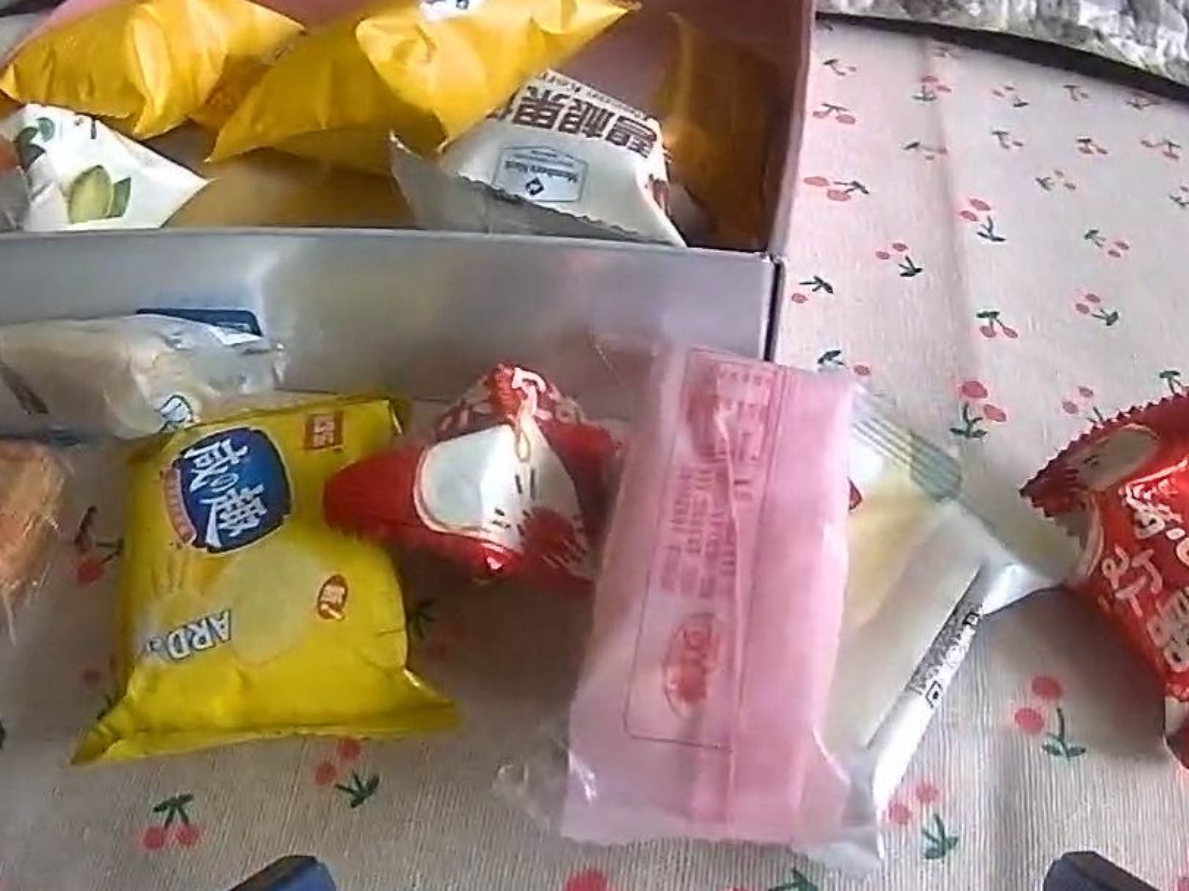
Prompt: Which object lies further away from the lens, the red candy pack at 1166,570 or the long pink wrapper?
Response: red candy pack

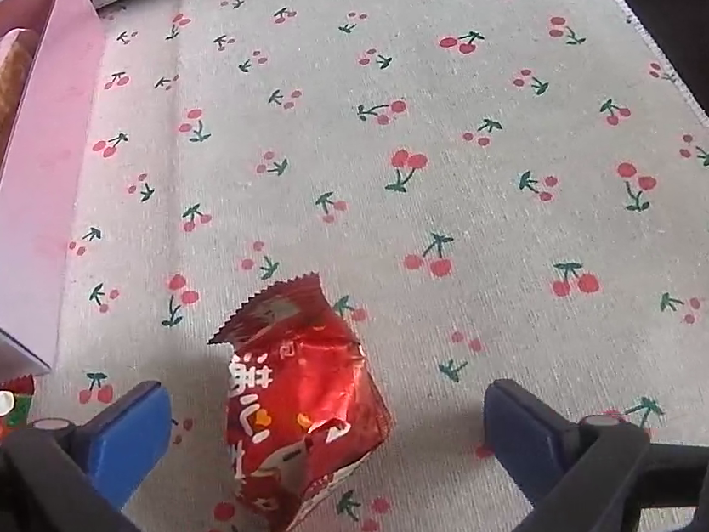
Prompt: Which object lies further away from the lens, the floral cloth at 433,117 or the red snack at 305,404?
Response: floral cloth

